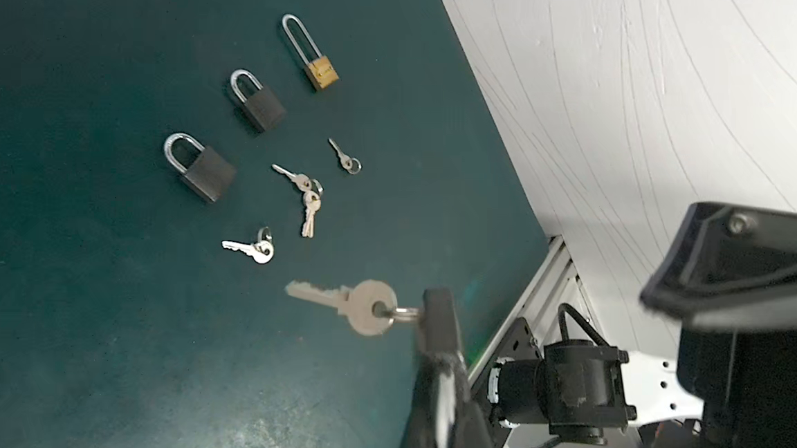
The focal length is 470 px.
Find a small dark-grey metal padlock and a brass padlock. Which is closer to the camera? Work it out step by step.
Small dark-grey metal padlock: at (260, 105), depth ≈ 39.5 cm
Brass padlock: at (320, 70), depth ≈ 45.7 cm
Depths: 39.5 < 45.7
Closer to the camera: small dark-grey metal padlock
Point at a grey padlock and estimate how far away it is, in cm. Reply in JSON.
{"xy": [209, 174], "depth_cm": 34.6}
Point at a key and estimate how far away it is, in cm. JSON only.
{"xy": [311, 197], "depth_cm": 42.1}
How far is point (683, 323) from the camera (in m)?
0.116
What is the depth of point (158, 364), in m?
0.298
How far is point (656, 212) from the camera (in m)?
0.691
